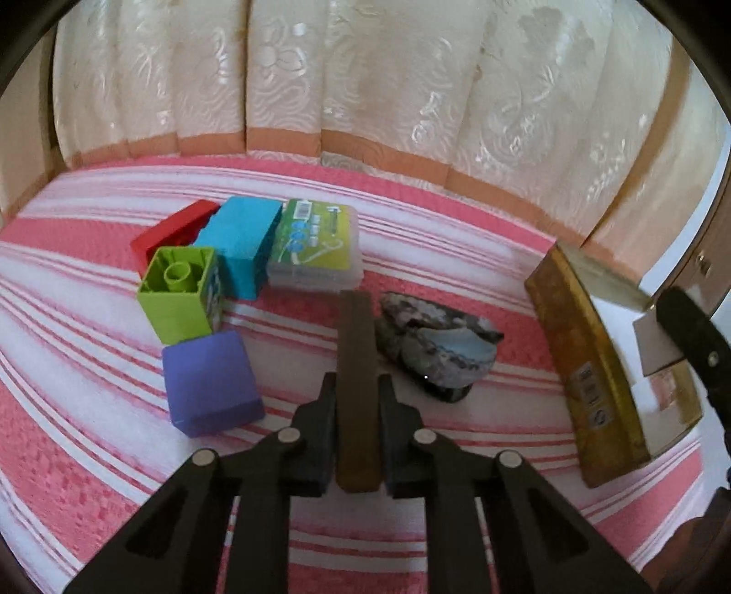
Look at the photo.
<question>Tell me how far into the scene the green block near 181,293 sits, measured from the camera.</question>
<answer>9.5 cm.</answer>
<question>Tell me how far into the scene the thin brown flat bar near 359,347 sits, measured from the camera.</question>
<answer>11.7 cm.</answer>
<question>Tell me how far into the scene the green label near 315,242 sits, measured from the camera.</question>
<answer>15.7 cm.</answer>
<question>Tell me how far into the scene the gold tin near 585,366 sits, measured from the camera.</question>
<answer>14.0 cm.</answer>
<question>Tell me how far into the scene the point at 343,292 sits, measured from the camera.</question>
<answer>13.9 cm.</answer>
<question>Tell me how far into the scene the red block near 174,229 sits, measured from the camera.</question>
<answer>13.1 cm.</answer>
